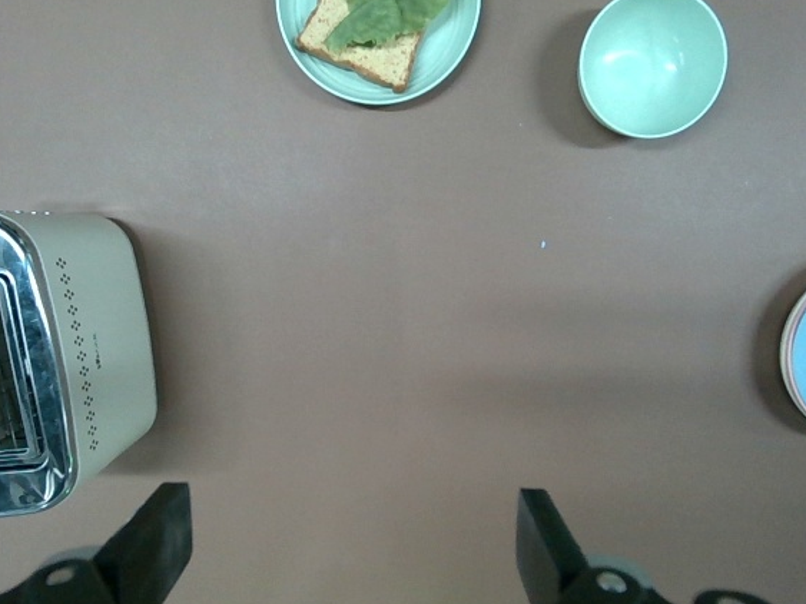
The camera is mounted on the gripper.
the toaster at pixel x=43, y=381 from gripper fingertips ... 0.381 m
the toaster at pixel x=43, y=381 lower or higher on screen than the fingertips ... higher
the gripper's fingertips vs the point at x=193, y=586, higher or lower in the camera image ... higher
